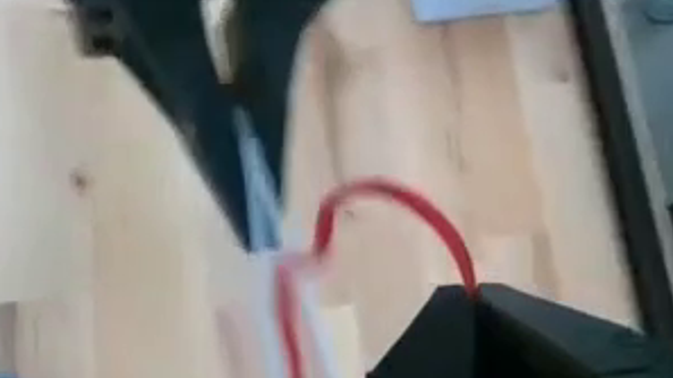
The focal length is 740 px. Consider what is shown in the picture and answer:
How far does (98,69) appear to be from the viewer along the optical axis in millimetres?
400

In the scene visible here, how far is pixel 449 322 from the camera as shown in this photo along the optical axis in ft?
0.29

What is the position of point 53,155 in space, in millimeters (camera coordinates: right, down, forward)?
(-141, -17, 380)

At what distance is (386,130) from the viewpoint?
1.436 ft

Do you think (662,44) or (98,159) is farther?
(662,44)

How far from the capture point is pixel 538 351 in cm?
7.6

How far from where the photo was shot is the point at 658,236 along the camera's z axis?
1.475 feet

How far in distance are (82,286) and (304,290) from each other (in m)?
0.11

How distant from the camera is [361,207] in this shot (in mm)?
418

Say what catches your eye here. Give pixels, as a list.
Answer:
- red band (411, 195)

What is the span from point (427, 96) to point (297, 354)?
177 mm

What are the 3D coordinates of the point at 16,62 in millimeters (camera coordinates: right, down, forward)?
(-163, -65, 389)

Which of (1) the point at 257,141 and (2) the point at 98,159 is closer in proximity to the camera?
(1) the point at 257,141

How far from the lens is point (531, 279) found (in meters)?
0.44

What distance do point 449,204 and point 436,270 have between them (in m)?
0.04

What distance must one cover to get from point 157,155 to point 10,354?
0.389 feet

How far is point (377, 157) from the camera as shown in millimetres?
430

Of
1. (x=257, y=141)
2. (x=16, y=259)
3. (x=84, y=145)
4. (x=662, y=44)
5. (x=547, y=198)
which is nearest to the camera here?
(x=257, y=141)
